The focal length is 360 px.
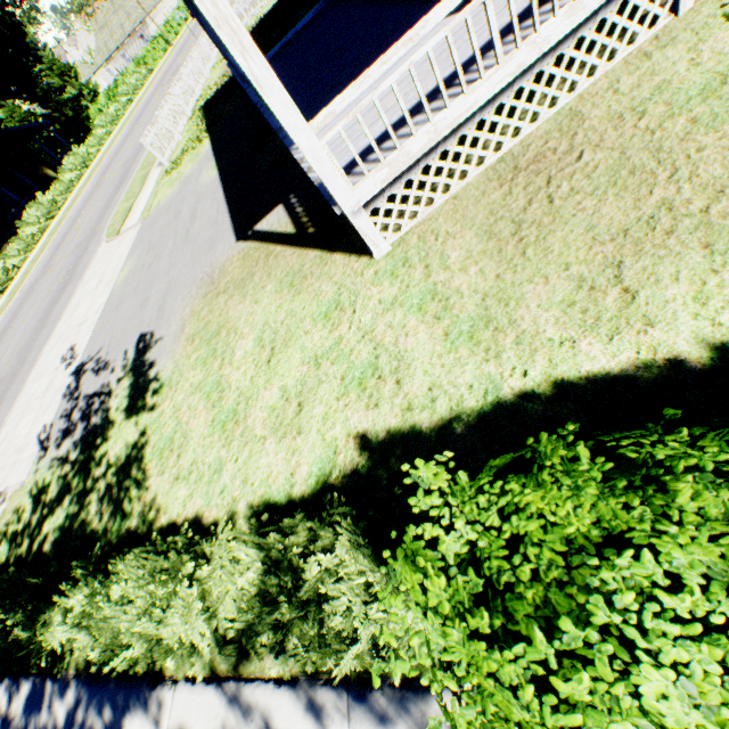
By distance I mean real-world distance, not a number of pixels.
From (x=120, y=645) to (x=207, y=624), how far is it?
113 cm

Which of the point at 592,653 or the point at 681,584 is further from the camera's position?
the point at 681,584

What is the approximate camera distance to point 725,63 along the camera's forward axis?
4.16 m

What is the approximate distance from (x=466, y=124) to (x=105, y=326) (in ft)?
35.9

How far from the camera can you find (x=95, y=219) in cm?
1939

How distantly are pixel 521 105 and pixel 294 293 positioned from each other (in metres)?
4.35

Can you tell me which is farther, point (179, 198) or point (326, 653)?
point (179, 198)

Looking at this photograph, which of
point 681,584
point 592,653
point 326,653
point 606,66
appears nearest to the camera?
point 592,653

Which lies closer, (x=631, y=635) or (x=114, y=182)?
(x=631, y=635)

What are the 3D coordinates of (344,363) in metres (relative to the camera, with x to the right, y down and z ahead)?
(-0.28, -0.01, 5.04)

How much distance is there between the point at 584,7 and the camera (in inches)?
169

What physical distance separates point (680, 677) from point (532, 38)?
6084mm

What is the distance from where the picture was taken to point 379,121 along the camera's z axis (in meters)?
5.80

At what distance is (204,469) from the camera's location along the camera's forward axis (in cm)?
551

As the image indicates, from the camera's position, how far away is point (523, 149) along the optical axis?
5.19 m

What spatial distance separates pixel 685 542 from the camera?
4.29 ft

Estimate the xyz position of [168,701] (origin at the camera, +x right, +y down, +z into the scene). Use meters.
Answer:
(-2.11, 3.62, 3.92)

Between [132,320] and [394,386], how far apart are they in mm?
8691

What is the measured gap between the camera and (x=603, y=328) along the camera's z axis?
350 centimetres

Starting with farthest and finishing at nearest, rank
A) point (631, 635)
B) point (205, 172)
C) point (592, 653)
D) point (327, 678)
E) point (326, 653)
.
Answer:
point (205, 172) → point (327, 678) → point (326, 653) → point (592, 653) → point (631, 635)

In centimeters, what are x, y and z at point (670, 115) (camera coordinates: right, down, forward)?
(354, -288, 421)

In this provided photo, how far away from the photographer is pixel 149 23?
59969mm

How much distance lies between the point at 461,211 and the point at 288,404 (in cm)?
374
